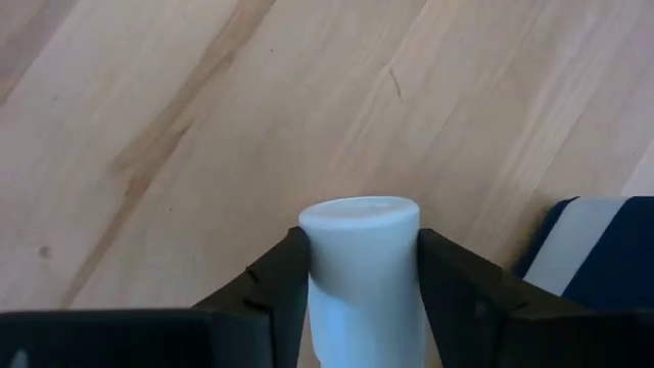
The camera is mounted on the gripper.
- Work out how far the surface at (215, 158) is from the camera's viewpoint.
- 0.110 m
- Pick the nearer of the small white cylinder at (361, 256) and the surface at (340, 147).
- the small white cylinder at (361, 256)
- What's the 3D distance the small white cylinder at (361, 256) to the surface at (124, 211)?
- 0.077 m
